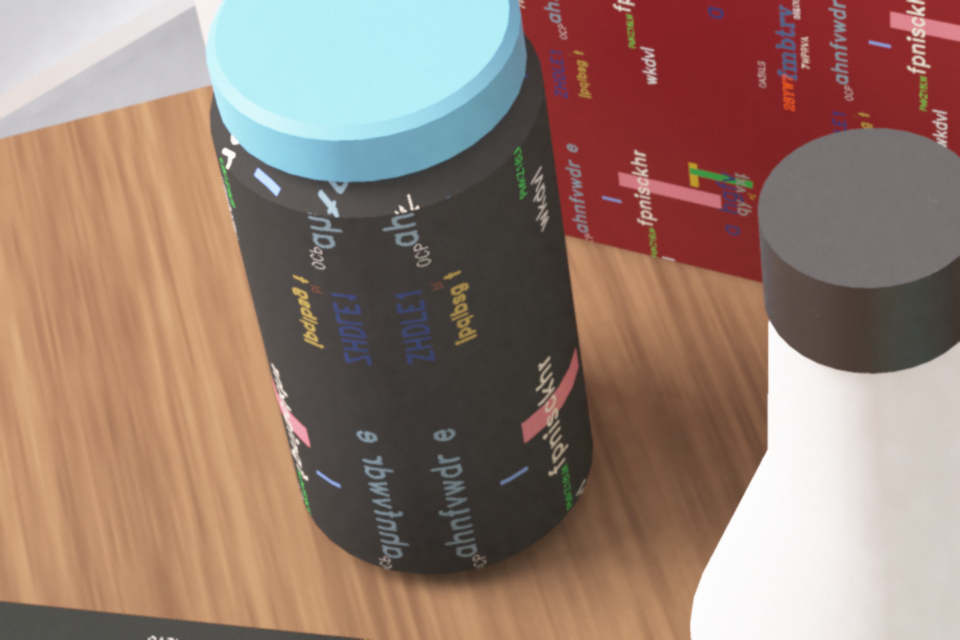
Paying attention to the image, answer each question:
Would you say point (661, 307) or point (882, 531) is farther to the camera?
point (661, 307)

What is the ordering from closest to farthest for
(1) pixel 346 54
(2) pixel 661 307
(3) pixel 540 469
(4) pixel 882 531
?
(4) pixel 882 531
(1) pixel 346 54
(3) pixel 540 469
(2) pixel 661 307

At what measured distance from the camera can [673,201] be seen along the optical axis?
0.706m

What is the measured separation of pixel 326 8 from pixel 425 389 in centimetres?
8.1

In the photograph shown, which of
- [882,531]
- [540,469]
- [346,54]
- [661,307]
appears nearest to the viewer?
[882,531]

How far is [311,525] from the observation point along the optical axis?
26.78 inches

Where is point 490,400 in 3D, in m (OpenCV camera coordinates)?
(0.002, 0.017, 0.623)

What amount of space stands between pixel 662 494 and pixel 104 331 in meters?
0.146

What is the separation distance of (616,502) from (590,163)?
0.276 ft

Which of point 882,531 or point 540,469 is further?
point 540,469

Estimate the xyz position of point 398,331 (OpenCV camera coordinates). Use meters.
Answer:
(-0.016, 0.002, 0.601)

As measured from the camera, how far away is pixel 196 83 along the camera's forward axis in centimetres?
203.3

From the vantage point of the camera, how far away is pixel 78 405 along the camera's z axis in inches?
28.08

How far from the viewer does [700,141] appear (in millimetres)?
687

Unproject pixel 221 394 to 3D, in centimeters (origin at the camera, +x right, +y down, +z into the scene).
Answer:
(-6.1, 1.7, 71.0)

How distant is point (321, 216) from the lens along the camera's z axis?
58.0 centimetres

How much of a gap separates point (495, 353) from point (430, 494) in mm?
41

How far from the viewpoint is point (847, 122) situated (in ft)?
2.173

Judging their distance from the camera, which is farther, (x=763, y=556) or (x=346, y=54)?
(x=346, y=54)

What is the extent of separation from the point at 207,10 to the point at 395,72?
922mm

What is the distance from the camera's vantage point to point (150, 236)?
2.456 feet

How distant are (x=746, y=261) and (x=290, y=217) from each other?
161mm

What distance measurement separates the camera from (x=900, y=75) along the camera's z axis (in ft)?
2.116
